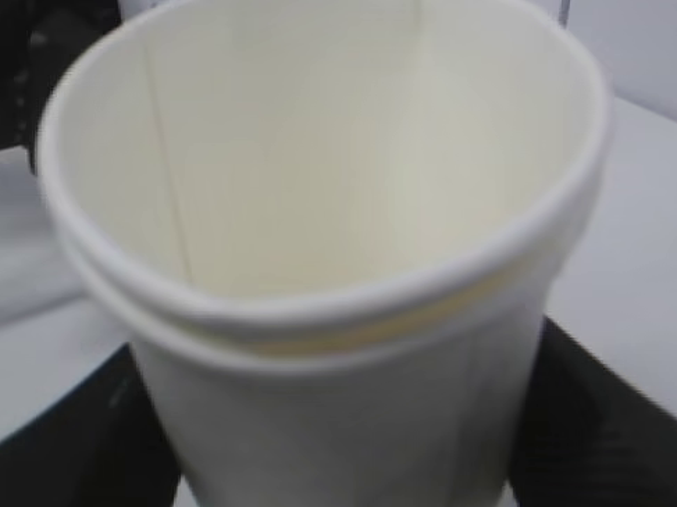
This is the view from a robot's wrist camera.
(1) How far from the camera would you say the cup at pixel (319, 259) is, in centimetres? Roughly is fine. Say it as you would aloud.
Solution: fourteen centimetres
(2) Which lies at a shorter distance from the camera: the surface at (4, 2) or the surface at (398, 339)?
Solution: the surface at (398, 339)
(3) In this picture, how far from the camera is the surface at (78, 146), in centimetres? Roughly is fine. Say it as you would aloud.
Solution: eight centimetres
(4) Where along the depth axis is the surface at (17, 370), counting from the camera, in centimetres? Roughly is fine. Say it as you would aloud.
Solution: twenty-four centimetres
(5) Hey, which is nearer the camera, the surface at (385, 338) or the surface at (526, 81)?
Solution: the surface at (385, 338)
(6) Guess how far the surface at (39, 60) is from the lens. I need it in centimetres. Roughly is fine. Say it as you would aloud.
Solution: twenty-four centimetres
